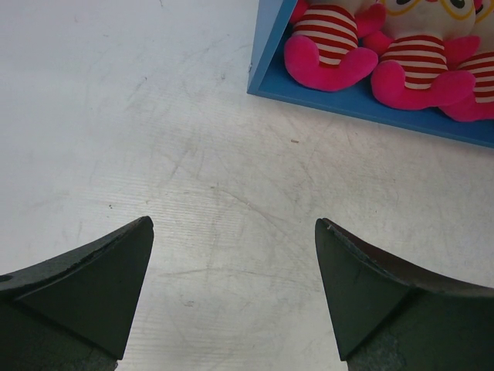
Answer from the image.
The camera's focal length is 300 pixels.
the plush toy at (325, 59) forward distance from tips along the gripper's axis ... 25.6cm
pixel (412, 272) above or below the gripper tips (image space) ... below
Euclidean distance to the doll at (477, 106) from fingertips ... 41.0cm
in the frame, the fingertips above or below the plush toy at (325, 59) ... below
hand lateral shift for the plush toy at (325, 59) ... right 9.3cm
